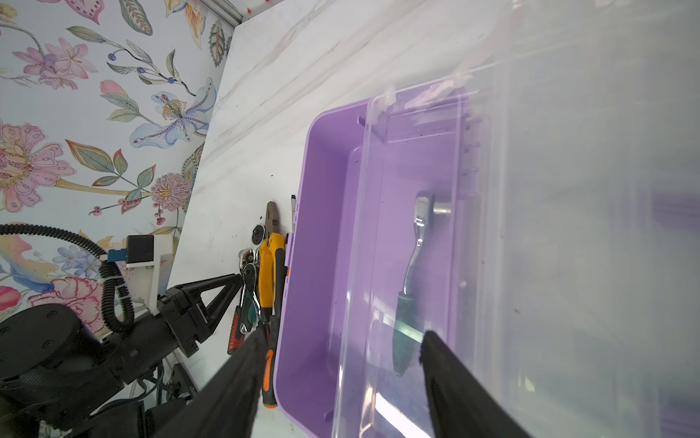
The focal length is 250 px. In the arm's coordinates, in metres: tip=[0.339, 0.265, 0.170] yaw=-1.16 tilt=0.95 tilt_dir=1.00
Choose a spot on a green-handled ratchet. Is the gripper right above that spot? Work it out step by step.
Green-handled ratchet: at (413, 257)
Where the gripper would land: (446, 309)
Error right in the picture: about -0.020 m
Error up in the picture: about 0.042 m
Picture right, in the arm's axes = (cos(yaw), sin(yaw)) = (cos(-1.16), sin(-1.16)) = (0.399, -0.917)
Picture up, in the arm's axes = (-sin(yaw), cos(yaw)) = (0.917, 0.399)
Move = error right * picture right + error up * picture up = -0.020 * (0.399, -0.917) + 0.042 * (0.917, 0.399) = (0.031, 0.035) m
New position = tip + move = (0.339, 0.265) + (0.031, 0.035) = (0.370, 0.300) m
Distance to move = sqrt(0.031^2 + 0.035^2) = 0.047 m
Lined up (within 0.02 m)? 0.047 >= 0.02, so no
